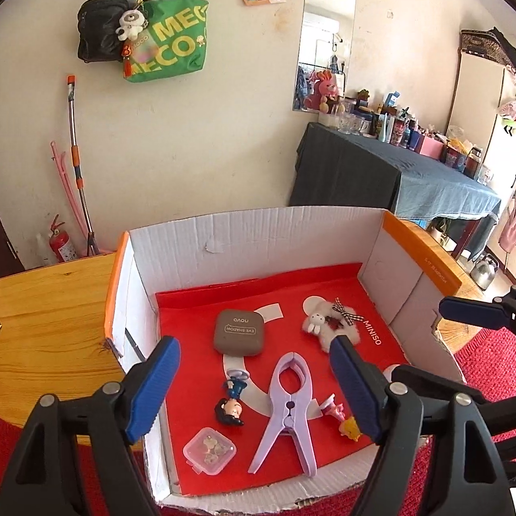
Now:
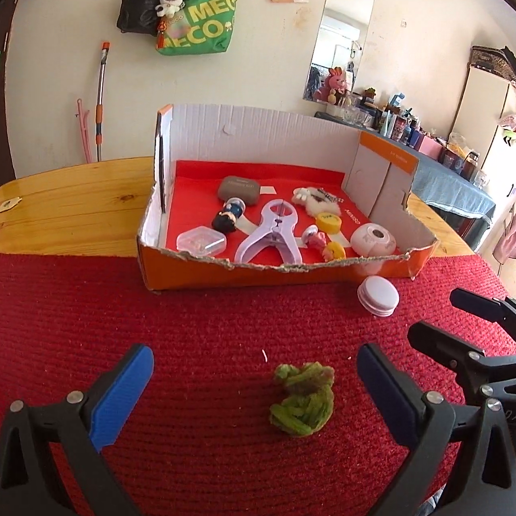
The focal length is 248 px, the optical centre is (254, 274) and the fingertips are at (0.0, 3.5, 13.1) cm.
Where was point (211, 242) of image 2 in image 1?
[220, 445]
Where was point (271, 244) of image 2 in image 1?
[285, 434]
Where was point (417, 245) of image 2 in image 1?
[444, 375]
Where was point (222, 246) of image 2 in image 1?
[232, 454]
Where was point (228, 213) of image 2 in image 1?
[233, 406]
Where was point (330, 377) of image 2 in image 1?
out of view
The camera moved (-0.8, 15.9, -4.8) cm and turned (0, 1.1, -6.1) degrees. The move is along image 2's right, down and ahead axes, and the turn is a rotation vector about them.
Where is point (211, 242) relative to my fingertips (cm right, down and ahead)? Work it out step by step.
Same point in image 1: (220, 445)
Lens distortion: too large to triangulate
Estimated depth ≈ 19.7 cm
Right of the camera = (x - centre x) × depth / focal length = (211 - 254) × 19.7 / 248 = -3.4 cm
Down from the camera = (y - centre y) × depth / focal length = (242 - 274) × 19.7 / 248 = -2.5 cm
Offset = (right, down, depth) - fingertips = (-3.4, -2.5, 19.7) - (0.0, 3.5, 13.1) = (-3.4, -6.0, 6.6) cm
Between the fingers? no
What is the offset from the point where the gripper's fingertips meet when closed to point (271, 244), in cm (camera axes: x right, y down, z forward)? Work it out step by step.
Same point in image 1: (285, 434)
Lens distortion: too large to triangulate
Estimated depth ≈ 22.1 cm
Right of the camera = (x - centre x) × depth / focal length = (271 - 254) × 22.1 / 248 = 1.5 cm
Down from the camera = (y - centre y) × depth / focal length = (244 - 274) × 22.1 / 248 = -2.7 cm
Offset = (right, down, depth) - fingertips = (1.5, -2.7, 22.1) - (0.0, 3.5, 13.1) = (1.5, -6.2, 9.0) cm
Between the fingers? no
